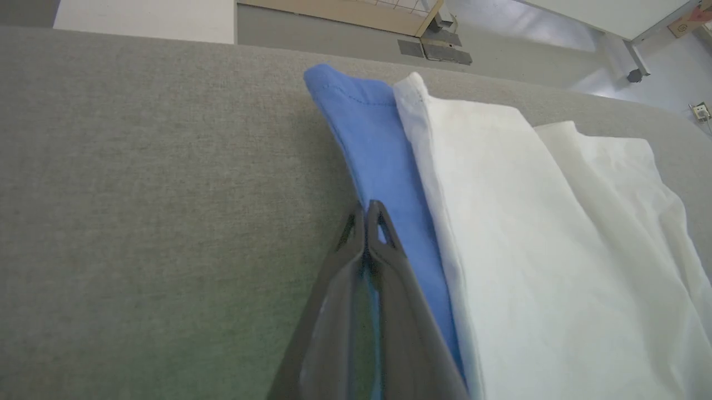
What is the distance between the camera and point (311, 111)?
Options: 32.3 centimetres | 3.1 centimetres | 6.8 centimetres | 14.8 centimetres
14.8 centimetres
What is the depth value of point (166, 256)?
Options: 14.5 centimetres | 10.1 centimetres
10.1 centimetres
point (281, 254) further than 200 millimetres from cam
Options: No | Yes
No
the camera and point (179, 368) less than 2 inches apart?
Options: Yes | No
No
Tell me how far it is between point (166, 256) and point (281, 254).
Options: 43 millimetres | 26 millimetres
43 millimetres
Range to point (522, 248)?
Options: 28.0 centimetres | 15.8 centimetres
15.8 centimetres
